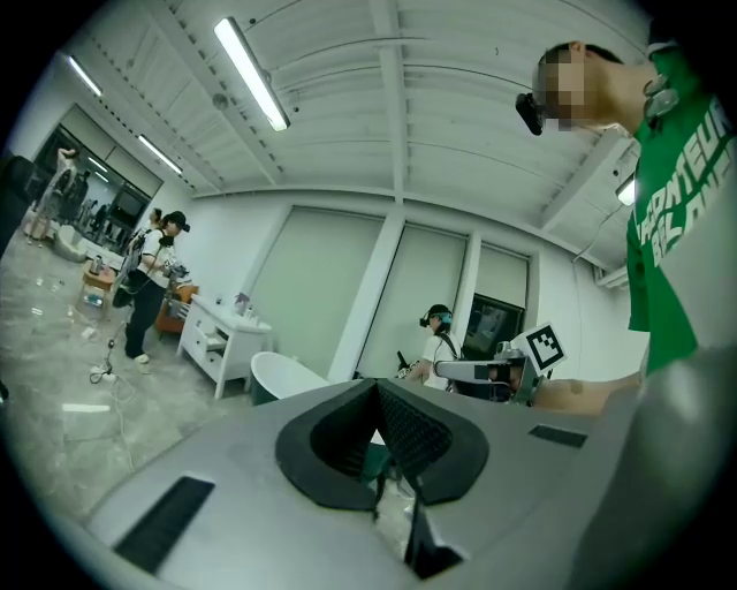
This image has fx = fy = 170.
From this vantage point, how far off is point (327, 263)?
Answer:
Around 2.11 metres.
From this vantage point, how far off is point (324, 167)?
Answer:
Around 1.96 metres.
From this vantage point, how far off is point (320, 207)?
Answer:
Around 2.34 metres.
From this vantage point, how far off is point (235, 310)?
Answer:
Around 1.76 metres.
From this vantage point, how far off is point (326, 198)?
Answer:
Around 2.19 metres.
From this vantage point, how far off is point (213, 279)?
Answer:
Around 2.19 metres.
